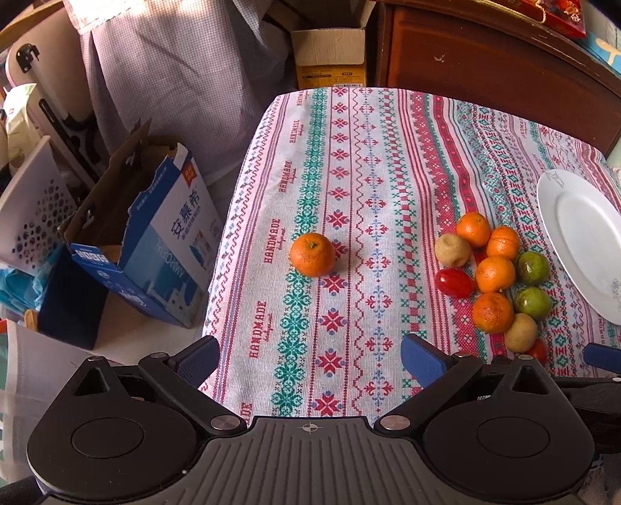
**Looking at this photo, what's the depth of the dark wooden cabinet at pixel 484,65, in millimetres? No need to be exact.**
258

**How far does the camera sit from the lone orange at pixel 312,254, in millimetres? No need to be exact.**
191

**Based on this photo, what's the distance between the dark wooden cabinet at pixel 484,65 and the cardboard box at pixel 330,54, in millimetres? No need to be exact.**
255

**how far is point 110,344 from the lone orange at pixel 312,254 in real life
I need it in millimetres. No need to be exact.**
577

**Is point 110,344 more than 300 millimeters from where the picture was taken?**
yes

**How much further from the lens than point 497,319 is point 266,69, in millimetres? No need to be exact.**
243

